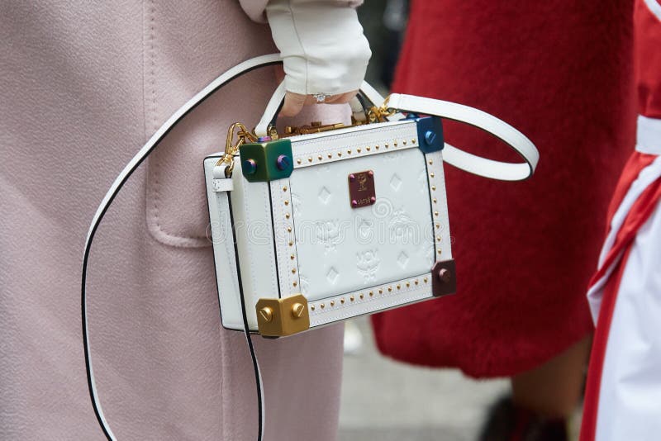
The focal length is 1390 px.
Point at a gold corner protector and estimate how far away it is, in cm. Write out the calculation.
Pixel: (282, 315)
Edge pixels: (257, 320), (309, 312)
Size in pixels = √((309 − 257)² + (320 − 312)²) = 53 px
Actual size ≈ 4.5 cm
Distance = focal length × actual size / size in pixels = 1390 × 4.5 / 53 = 118.0 cm
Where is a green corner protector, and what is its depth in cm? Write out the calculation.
Pixel: (267, 160)
Edge pixels: (241, 164), (292, 157)
Size in pixels = √((292 − 241)² + (164 − 157)²) = 51 px
Actual size ≈ 4.4 cm
Distance = focal length × actual size / size in pixels = 1390 × 4.4 / 51 = 119.9 cm
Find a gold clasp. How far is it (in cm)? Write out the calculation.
Pixel: (235, 147)
Edge pixels: (225, 175), (243, 125)
Size in pixels = √((243 − 225)² + (175 − 125)²) = 53 px
Actual size ≈ 4.7 cm
Distance = focal length × actual size / size in pixels = 1390 × 4.7 / 53 = 123.3 cm
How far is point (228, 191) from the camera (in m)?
1.19
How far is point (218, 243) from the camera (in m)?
1.22
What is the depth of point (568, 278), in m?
1.62
